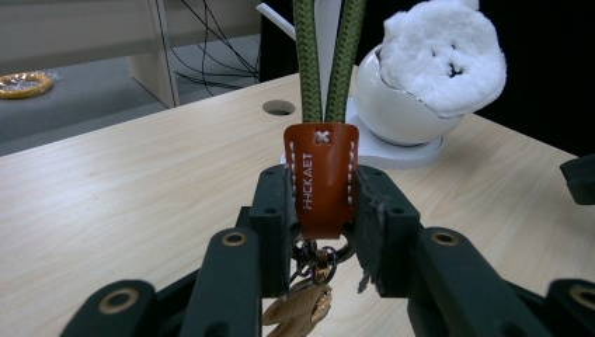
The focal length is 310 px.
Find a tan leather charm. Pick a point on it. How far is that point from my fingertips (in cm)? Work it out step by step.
Where the fingertips would meet: at (323, 188), depth ≈ 11.4 cm
Tan leather charm: at (320, 143), depth ≈ 8.4 cm
Ahead = object depth - fingertip depth = 8.4 - 11.4 = -3.0 cm
Right of the fingertips ≈ -0.3 cm
Down from the fingertips ≈ -1.4 cm
Total distance = √(ahead² + right² + down²) = √((-3.0)² + (-0.3)² + (-1.4)²) = 3.3 cm
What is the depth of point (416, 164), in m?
0.359
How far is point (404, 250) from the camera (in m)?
0.073
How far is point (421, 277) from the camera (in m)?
0.068
